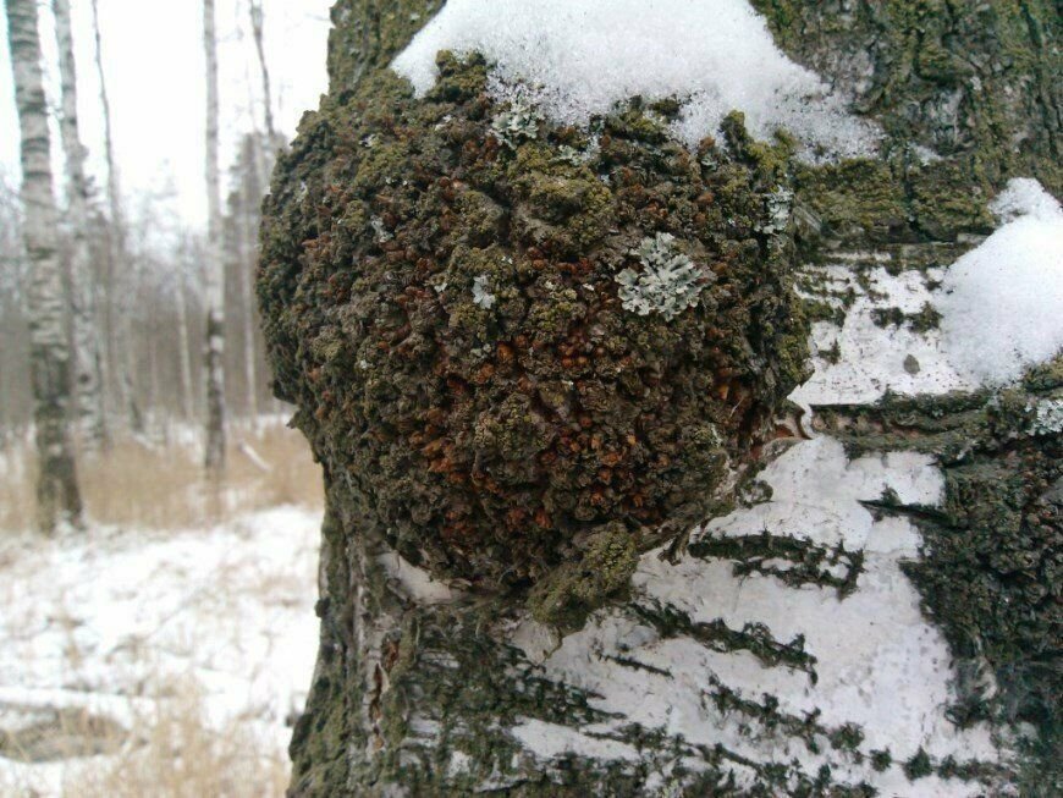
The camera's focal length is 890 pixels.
- Looking at this photo, what's the depth of the gray lichen at <662, 279>? Roughly is fine.
- 366mm
- What's the distance to the surface at <930, 560> from the camera position? Roughly is fine.
- 395mm
- Need depth of the surface at <967, 148> from the camera. Roughly is fine.
- 419mm
- What's the as-the-crow-flies distance from the surface at <967, 148> to the gray lichen at <662, 279>? Roughly is fine.
- 173mm
- Find the distance between the surface at <967, 56> and the camera. Roughly is fine.
- 422mm
